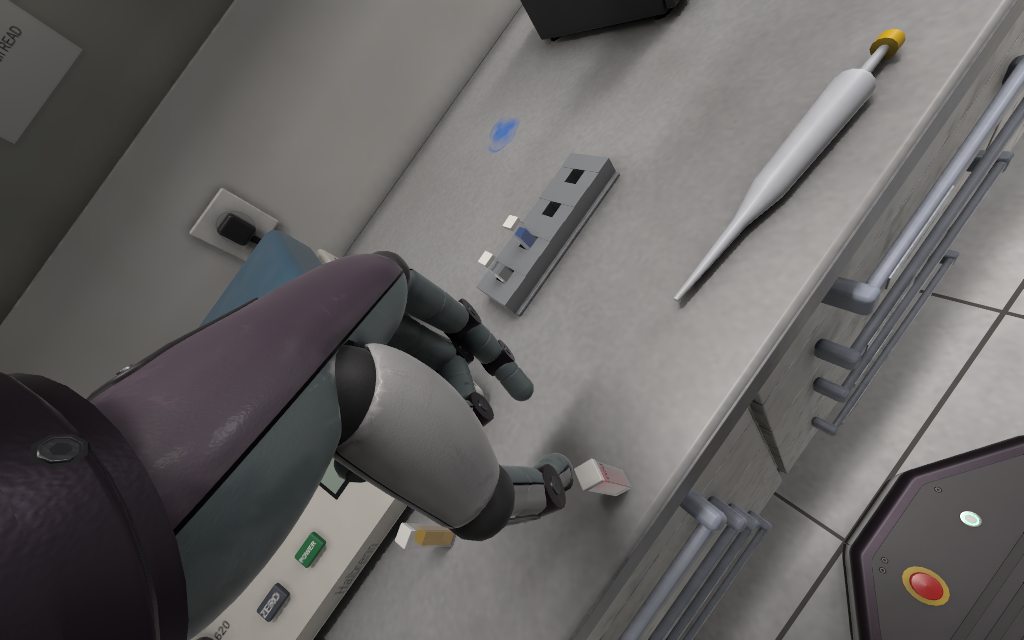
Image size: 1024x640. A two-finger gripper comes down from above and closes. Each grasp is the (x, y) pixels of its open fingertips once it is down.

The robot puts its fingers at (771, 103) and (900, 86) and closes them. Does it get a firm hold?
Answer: No

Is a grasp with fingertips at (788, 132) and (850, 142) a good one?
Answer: Yes

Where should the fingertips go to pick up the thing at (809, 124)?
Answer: [[736, 191], [798, 207]]

